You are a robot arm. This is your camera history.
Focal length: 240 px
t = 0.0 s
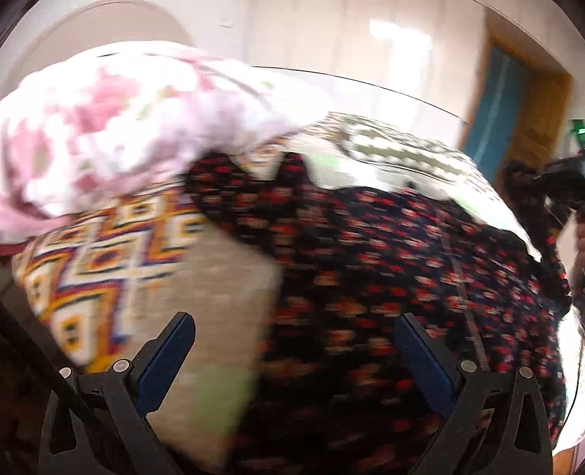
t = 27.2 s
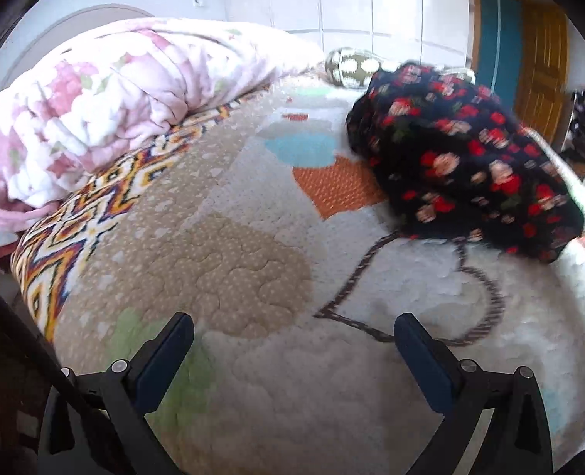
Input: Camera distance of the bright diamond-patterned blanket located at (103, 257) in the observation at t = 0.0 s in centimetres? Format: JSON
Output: {"estimate_cm": 25.7}
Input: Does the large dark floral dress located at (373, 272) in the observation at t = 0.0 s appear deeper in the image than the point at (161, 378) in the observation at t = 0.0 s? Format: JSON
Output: {"estimate": true}
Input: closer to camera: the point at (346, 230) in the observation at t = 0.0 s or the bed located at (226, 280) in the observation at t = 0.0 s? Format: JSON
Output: {"estimate": "bed located at (226, 280) in the observation at t = 0.0 s"}
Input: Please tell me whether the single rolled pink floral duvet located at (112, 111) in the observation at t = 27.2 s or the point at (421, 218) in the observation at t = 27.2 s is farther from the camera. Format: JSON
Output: {"estimate": "single rolled pink floral duvet located at (112, 111) in the observation at t = 27.2 s"}
